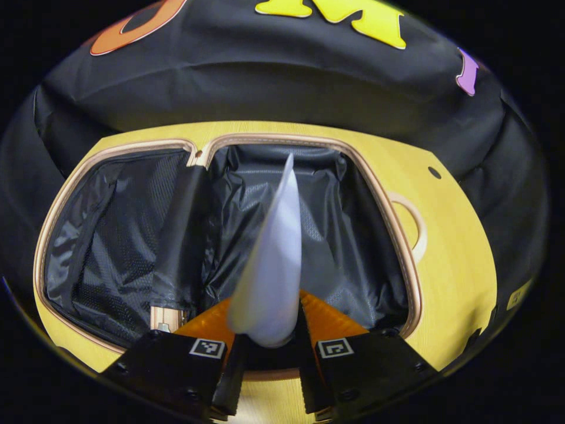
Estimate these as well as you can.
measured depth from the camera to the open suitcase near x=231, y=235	8.1 in
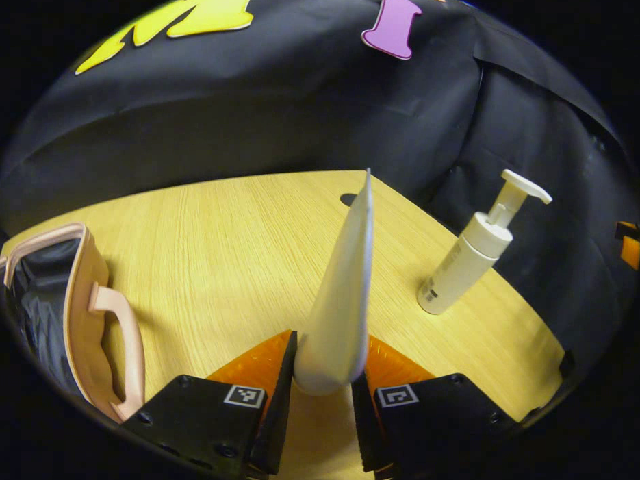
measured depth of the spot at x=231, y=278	8.2 in
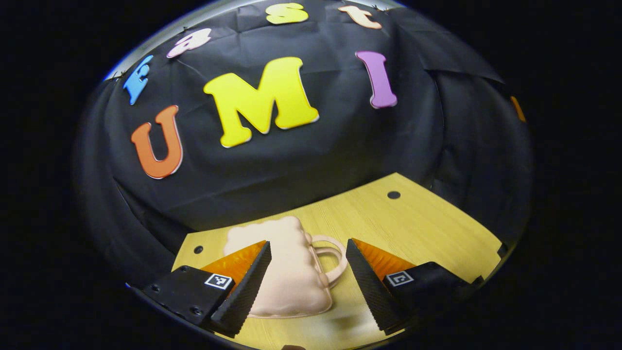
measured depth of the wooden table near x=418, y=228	14.2 in
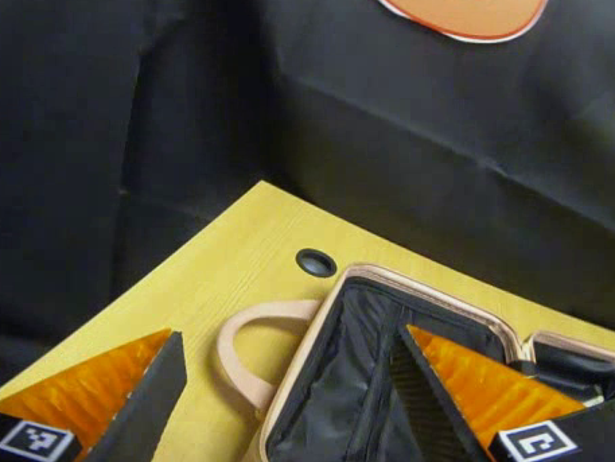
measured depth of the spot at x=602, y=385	17.0 in
